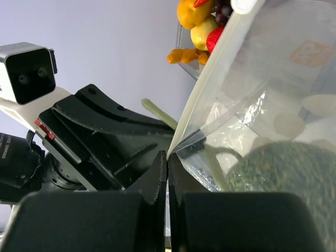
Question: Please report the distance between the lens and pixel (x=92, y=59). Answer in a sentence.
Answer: The depth is 56.8 centimetres.

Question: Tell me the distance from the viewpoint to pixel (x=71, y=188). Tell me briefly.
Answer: Close to 21.7 centimetres.

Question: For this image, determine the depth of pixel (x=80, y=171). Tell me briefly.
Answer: 17.4 centimetres, roughly.

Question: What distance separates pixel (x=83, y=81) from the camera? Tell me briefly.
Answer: About 58.5 centimetres from the camera.

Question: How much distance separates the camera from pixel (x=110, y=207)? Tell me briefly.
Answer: Maybe 3.3 centimetres.

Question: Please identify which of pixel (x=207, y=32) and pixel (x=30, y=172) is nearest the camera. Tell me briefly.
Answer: Pixel (x=30, y=172), it seems.

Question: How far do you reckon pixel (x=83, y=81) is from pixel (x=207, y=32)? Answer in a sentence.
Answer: It comes to 36.7 centimetres.

